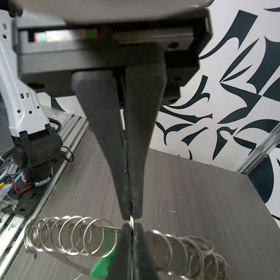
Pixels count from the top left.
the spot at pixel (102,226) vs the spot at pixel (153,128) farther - the spot at pixel (102,226)
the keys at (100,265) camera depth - 4.3 inches
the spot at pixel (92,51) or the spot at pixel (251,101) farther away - the spot at pixel (251,101)
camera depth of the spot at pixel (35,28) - 2.9 inches
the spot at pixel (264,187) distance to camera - 25.8 inches
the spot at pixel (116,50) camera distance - 3.0 inches
